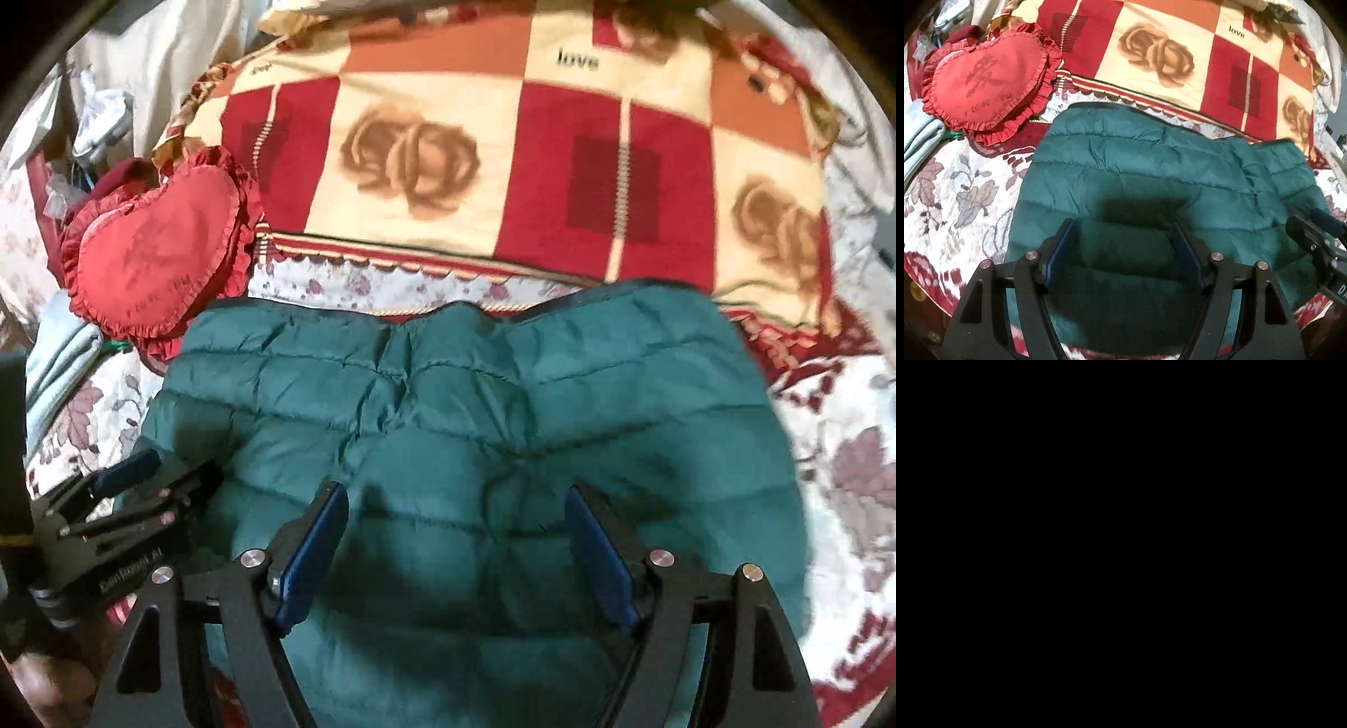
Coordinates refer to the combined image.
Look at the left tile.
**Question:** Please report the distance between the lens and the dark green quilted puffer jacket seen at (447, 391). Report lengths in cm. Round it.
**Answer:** Roughly 17 centimeters.

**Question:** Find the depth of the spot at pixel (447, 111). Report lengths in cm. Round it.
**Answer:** About 33 centimeters.

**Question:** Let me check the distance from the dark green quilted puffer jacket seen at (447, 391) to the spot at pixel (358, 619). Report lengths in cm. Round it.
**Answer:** Roughly 11 centimeters in a straight line.

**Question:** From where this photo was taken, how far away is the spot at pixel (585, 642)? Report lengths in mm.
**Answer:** 95 millimeters.

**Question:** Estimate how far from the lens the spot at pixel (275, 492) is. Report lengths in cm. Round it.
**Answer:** I'd estimate 14 centimeters.

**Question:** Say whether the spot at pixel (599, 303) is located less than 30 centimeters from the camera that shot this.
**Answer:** yes

